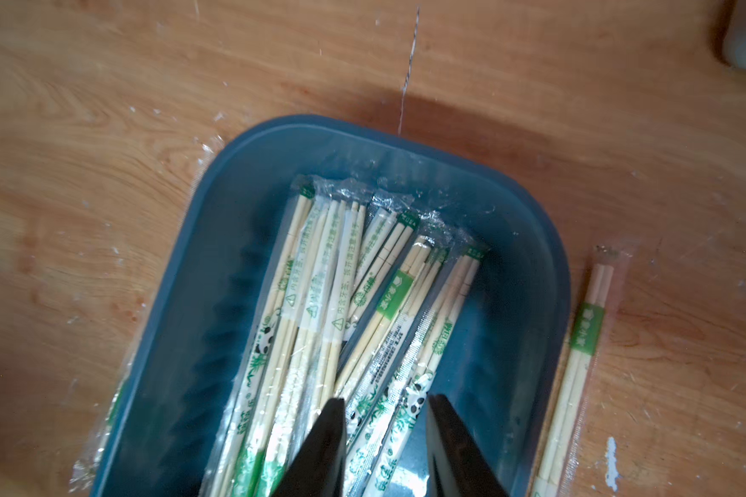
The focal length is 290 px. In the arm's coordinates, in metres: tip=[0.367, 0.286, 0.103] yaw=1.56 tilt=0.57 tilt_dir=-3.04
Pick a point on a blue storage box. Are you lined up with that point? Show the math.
Blue storage box: at (498, 365)
Where the gripper would land: (397, 353)
Offset right in the picture: about 0.052 m
Offset up in the picture: about 0.001 m
Picture right, in the arm's axes = (cos(yaw), sin(yaw)) = (cos(1.56), sin(1.56)) = (0.011, 1.000)
Picture up, in the arm's axes = (-sin(yaw), cos(yaw)) = (-1.000, 0.011)
Move = offset right * picture right + offset up * picture up = 0.052 * (0.011, 1.000) + 0.001 * (-1.000, 0.011) = (0.000, 0.052) m
New position = tip + move = (0.367, 0.286) + (0.000, 0.052) = (0.367, 0.338) m
Distance to move = sqrt(0.000^2 + 0.052^2) = 0.052 m
Lined up (within 0.02 m)? 0.052 >= 0.02, so no
